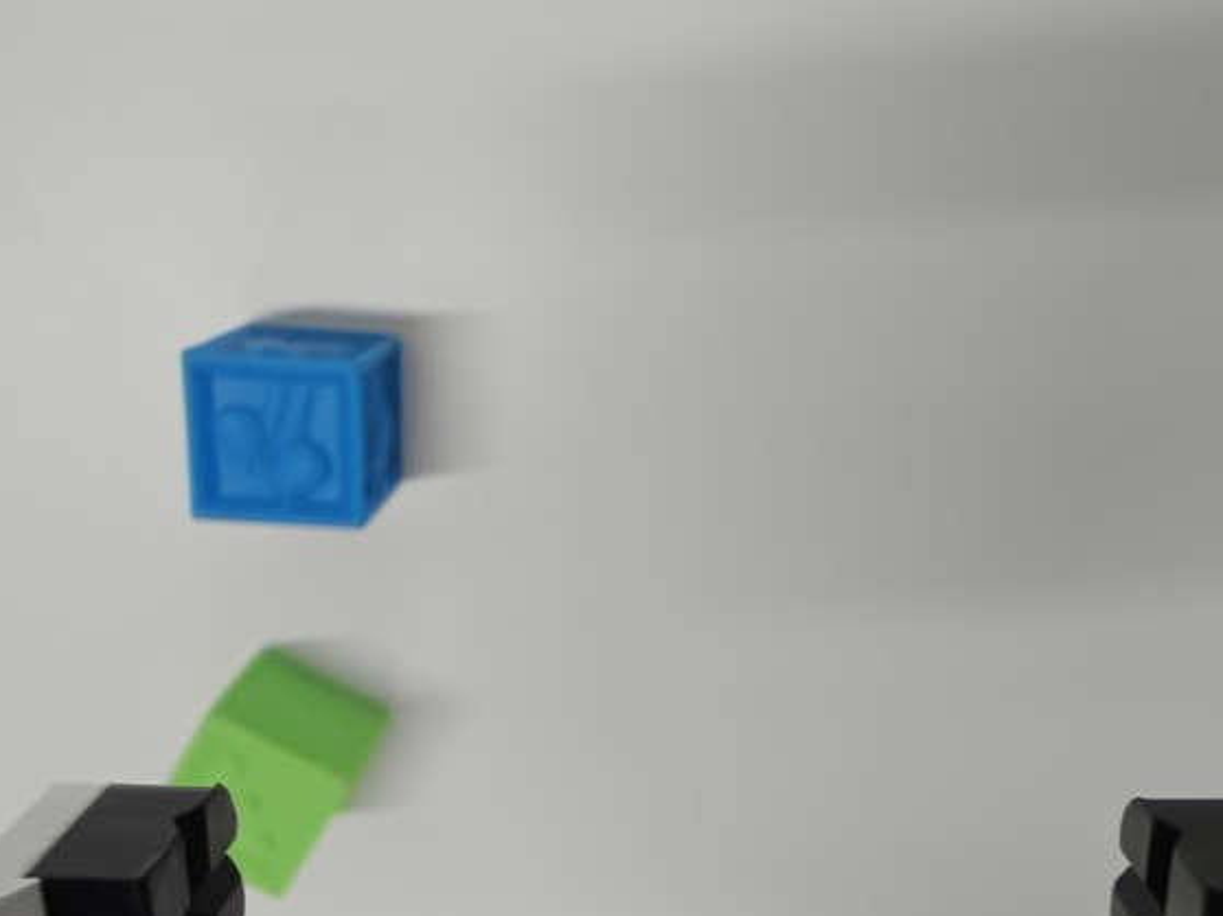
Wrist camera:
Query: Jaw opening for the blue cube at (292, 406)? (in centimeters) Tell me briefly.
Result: Width-wise, the blue cube at (292, 406) comes in at 6.7cm.
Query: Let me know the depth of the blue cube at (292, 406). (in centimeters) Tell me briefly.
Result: The distance from the camera to the blue cube at (292, 406) is 34.6cm.
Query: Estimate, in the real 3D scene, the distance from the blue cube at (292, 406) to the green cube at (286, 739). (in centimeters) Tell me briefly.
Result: From the blue cube at (292, 406) to the green cube at (286, 739) it is 11.9cm.
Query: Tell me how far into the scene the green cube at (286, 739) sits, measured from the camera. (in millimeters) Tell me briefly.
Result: The green cube at (286, 739) is at a depth of 385mm.
